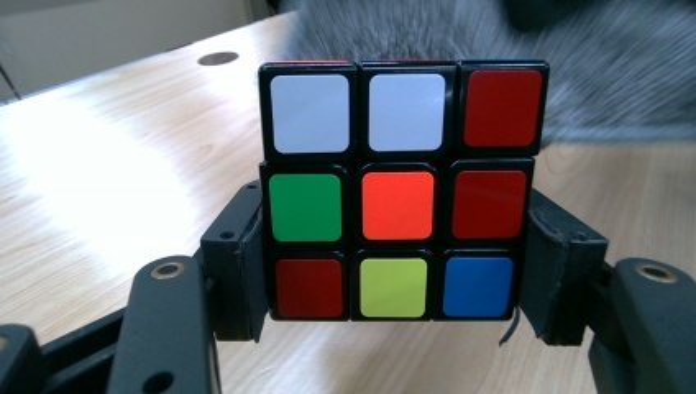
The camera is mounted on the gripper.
Looking at this photo, is the surface at [489, 306] or the surface at [133, 117] farther from where the picture was taken? Answer in JSON. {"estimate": "surface at [133, 117]"}
Looking at this photo, is the surface at [140, 41] or the surface at [63, 258] farther from where the picture was taken? Answer in JSON. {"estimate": "surface at [140, 41]"}
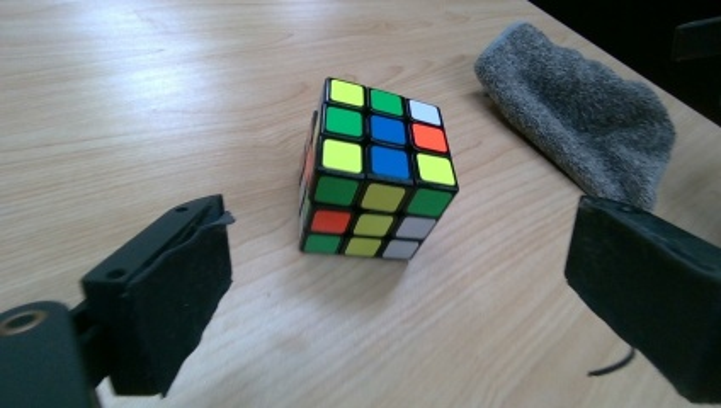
Looking at this photo, is the surface at [483, 271] or the surface at [363, 334] farther from where the picture was taken? Answer in JSON. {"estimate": "surface at [483, 271]"}
Looking at this photo, is the surface at [568, 305] or the surface at [709, 211] farther from where the picture was taken? Answer in JSON. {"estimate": "surface at [709, 211]"}
